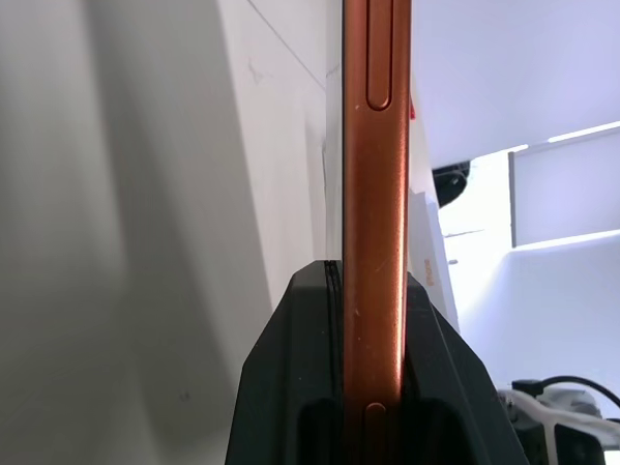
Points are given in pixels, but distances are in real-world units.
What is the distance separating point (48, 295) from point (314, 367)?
62 millimetres

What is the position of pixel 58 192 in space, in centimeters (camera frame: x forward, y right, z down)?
(9.2, -5.7, -0.9)

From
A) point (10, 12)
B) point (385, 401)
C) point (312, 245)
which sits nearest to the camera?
point (385, 401)

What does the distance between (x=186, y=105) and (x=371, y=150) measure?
10.2cm

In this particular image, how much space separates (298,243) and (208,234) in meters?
0.071

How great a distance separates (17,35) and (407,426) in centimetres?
11.2

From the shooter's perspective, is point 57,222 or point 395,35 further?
point 57,222

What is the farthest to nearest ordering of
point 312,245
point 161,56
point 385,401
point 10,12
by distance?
point 312,245 > point 161,56 > point 10,12 > point 385,401

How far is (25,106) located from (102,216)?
0.029 m

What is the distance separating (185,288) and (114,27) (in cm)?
7.9

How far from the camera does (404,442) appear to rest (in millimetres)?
61

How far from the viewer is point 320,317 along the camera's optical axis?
0.071 metres

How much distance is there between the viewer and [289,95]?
0.229 meters

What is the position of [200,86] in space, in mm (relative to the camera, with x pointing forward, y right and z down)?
(152, -41, -54)

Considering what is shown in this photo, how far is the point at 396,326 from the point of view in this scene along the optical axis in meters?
0.060

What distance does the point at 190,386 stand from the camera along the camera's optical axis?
0.383 feet

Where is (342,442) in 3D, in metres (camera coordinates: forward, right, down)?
(0.060, 0.005, 0.032)

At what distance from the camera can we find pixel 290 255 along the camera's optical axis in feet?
0.636

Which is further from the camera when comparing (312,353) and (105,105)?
(105,105)

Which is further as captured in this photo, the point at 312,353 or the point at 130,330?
the point at 130,330

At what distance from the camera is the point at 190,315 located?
12.4 cm

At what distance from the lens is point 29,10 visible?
9.4 centimetres

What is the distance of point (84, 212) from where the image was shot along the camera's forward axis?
0.098 meters
